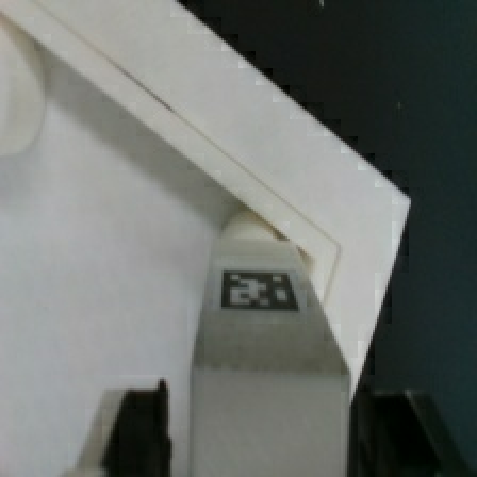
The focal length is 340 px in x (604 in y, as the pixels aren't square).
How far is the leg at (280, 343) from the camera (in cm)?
6.8
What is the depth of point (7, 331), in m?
0.161
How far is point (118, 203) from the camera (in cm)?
15.7
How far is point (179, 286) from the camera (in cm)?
16.2
